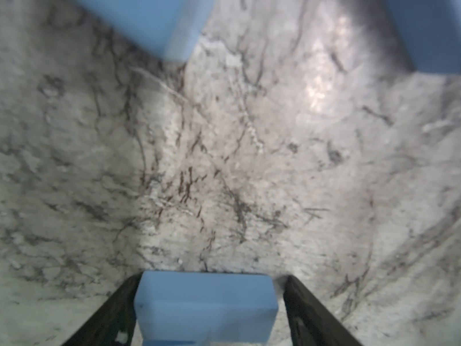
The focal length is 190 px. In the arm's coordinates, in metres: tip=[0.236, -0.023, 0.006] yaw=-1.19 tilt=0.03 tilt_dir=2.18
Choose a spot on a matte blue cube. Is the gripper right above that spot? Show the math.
Matte blue cube: at (191, 308)
Spot straight below the gripper: (208, 285)
Gap right in the image ≈ -0.006 m
Gap up in the image ≈ 0.008 m (measured in the arm's xy plane; from this camera angle, the point appears below the landing spot)
Image right, in the arm's axes = (cos(yaw), sin(yaw)) = (cos(-1.19), sin(-1.19)) = (0.372, -0.928)
Image up, in the arm's axes = (-sin(yaw), cos(yaw)) = (0.928, 0.372)
Move = gap right × image right + gap up × image up = -0.006 × (0.372, -0.928) + 0.008 × (0.928, 0.372) = (0.005, 0.009) m
Goal = tip + move = (0.236, -0.023) + (0.005, 0.009) = (0.241, -0.014) m
Distance to move = √(0.005² + 0.009²) = 0.010 m
Lined up (within 0.02 m)? 0.010 < 0.02, so yes
